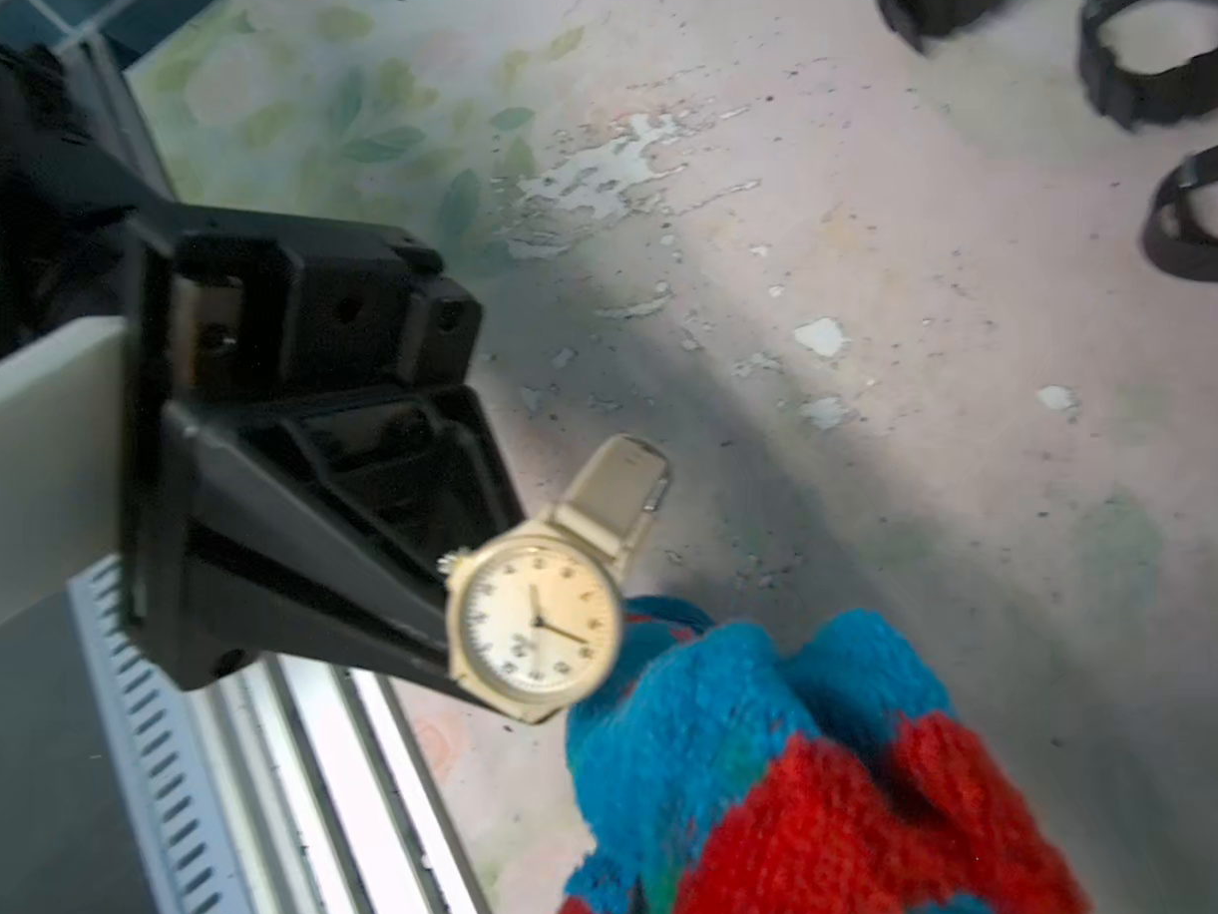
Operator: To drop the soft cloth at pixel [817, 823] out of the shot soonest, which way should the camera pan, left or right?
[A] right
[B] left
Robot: [B] left
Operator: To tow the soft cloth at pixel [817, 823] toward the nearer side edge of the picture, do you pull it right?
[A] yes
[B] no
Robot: [A] yes
